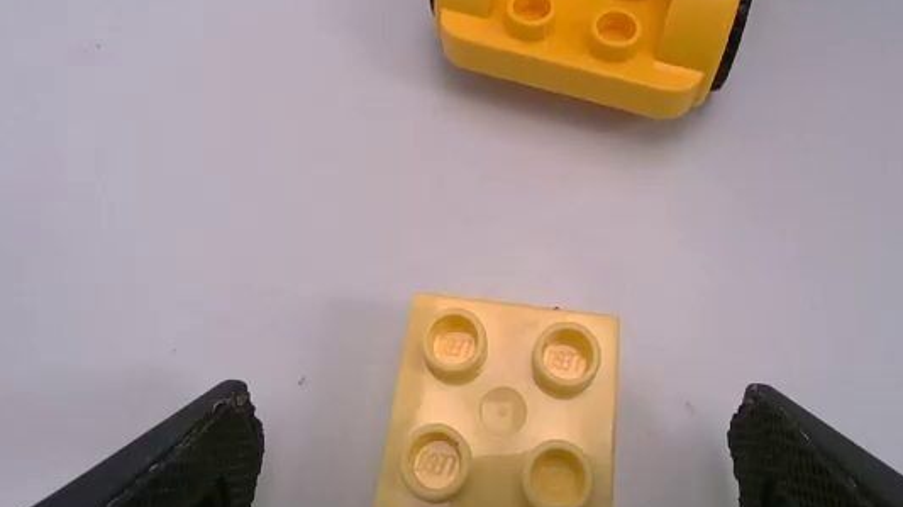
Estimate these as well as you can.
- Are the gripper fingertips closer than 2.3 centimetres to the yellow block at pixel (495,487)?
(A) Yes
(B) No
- (A) Yes
